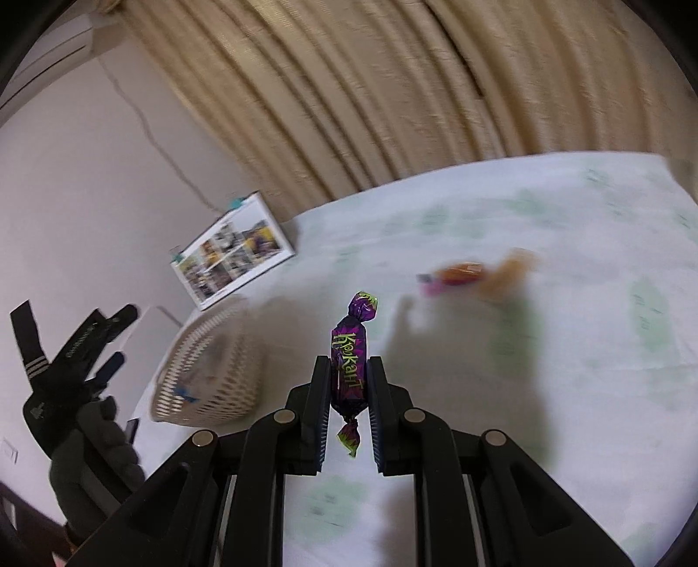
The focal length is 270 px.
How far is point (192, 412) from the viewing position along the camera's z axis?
0.21 m

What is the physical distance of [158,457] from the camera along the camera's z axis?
0.28 meters

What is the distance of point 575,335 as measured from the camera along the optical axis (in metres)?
0.14

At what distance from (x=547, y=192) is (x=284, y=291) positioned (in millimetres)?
401

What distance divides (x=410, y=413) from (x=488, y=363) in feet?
0.41

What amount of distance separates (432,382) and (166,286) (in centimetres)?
108.9

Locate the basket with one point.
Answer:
(209, 371)

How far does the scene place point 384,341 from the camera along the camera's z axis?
0.779ft

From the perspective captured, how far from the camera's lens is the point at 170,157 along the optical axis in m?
0.88

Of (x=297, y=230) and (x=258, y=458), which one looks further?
(x=297, y=230)

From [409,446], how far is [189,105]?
1433mm

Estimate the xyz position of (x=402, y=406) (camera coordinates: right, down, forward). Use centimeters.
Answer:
(1.8, 3.7, 8.3)

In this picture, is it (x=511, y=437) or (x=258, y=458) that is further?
(x=511, y=437)

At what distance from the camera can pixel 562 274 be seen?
17.3cm

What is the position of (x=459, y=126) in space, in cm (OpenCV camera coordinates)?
(31.6, -48.3, 60.2)

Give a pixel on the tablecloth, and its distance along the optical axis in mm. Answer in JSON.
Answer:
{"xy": [567, 392], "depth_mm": 119}

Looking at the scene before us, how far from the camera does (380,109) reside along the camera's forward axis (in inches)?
25.95

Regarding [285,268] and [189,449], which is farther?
[285,268]

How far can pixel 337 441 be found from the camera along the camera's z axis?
0.19m

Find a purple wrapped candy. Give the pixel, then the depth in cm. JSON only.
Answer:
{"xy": [349, 366], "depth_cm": 11.8}
